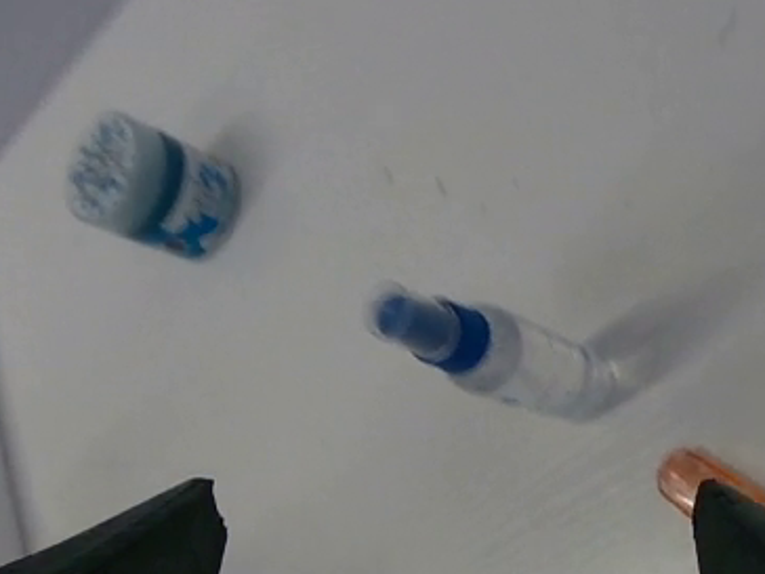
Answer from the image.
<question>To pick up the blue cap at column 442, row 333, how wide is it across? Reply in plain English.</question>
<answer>Probably around 1.9 centimetres.</answer>
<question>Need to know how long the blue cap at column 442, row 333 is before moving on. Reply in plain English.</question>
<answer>Probably 4.0 centimetres.</answer>
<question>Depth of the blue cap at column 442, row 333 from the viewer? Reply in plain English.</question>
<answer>25.4 centimetres from the camera.</answer>
